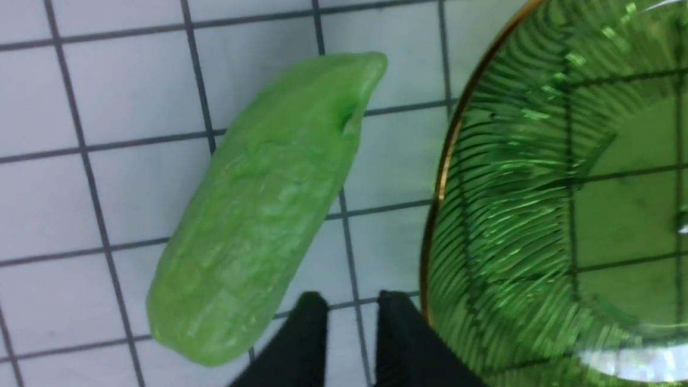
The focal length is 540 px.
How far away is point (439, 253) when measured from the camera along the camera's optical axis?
0.20 metres

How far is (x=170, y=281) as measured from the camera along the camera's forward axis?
17.6cm

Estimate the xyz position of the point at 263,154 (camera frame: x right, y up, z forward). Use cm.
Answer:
(-2.5, 1.2, 17.0)

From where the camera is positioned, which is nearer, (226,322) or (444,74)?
(226,322)

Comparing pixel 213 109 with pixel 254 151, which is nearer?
pixel 254 151

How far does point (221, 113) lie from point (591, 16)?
13.8 cm

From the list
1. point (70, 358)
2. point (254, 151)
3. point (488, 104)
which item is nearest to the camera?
point (254, 151)

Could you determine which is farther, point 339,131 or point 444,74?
point 444,74

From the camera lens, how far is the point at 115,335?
0.720ft

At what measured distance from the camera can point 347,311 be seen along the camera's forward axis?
0.23m

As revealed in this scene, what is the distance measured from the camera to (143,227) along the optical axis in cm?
21.1

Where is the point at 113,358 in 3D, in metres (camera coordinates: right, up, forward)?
(-0.094, -0.068, 0.221)

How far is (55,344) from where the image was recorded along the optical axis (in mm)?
218

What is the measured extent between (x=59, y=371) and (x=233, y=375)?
0.230ft

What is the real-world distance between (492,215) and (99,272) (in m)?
0.16

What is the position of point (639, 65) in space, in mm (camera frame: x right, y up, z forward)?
(114, 49, 209)

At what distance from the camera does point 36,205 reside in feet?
0.68

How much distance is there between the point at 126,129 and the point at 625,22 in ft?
0.62

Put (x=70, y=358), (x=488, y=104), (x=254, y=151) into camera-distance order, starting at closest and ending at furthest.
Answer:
(x=254, y=151) < (x=488, y=104) < (x=70, y=358)

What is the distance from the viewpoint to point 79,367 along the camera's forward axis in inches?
8.69

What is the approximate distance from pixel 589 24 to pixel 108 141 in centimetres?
18.1

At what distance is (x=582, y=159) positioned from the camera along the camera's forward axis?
21.8cm

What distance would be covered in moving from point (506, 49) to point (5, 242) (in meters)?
0.20
